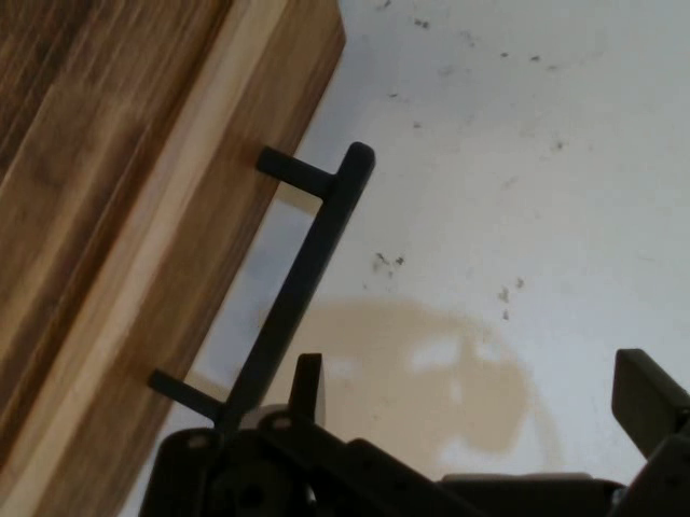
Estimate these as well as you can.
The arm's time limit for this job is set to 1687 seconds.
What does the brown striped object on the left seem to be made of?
It seems to be made of wood, with visible grain.
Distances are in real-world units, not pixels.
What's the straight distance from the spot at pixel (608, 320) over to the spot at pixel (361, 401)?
147 millimeters
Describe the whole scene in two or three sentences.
A brown wooden piece with a dark bar handle on its side fills the left of the view. Beside it is a pale surface with small dark marks and a tan shadow-like patch. Dark gripper parts show along the bottom and right edges.
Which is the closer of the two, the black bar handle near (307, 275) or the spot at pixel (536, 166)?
the black bar handle near (307, 275)
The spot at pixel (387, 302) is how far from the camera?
387 millimeters
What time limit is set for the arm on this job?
1687 seconds
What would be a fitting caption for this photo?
A robot gripper reaches toward a black bar handle on a wooden piece.
